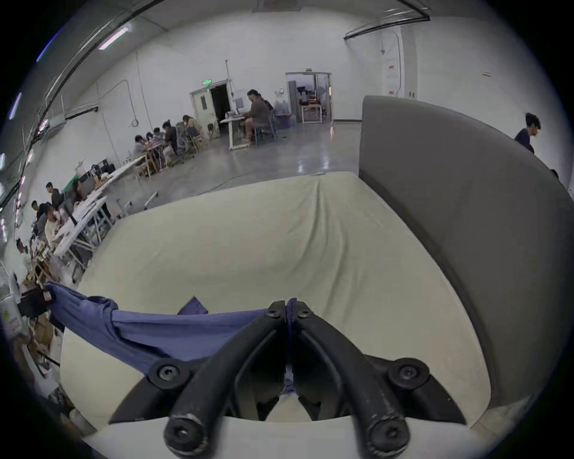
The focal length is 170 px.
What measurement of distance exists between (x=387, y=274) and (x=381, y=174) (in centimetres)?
54.4

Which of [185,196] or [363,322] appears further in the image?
[185,196]

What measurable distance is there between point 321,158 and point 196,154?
3502mm

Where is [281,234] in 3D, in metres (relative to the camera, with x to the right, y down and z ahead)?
(-0.022, 0.017, 0.665)

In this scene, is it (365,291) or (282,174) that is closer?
(365,291)

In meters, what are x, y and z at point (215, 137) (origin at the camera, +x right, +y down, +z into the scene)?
(-2.659, -3.436, 5.392)

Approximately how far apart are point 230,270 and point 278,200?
0.445 meters

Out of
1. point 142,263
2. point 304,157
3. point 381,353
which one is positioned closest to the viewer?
point 381,353

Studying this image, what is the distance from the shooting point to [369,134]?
76.4cm

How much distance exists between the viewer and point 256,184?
1.021m

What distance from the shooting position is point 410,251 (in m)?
0.524

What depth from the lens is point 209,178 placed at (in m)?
2.519

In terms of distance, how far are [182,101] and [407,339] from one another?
7.493 metres

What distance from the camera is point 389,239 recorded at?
581 millimetres

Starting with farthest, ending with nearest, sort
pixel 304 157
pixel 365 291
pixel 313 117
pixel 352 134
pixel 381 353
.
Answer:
pixel 313 117 > pixel 352 134 > pixel 304 157 > pixel 365 291 > pixel 381 353

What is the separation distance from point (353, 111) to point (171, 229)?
7488 millimetres

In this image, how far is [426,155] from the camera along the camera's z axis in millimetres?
439

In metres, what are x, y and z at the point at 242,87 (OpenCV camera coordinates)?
(-1.533, -4.948, 4.422)

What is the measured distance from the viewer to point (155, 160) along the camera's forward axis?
3.509 meters

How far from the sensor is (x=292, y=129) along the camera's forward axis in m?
4.886

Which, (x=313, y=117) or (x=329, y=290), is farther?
(x=313, y=117)

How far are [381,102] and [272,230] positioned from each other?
0.806 m

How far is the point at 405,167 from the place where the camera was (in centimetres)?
57.8
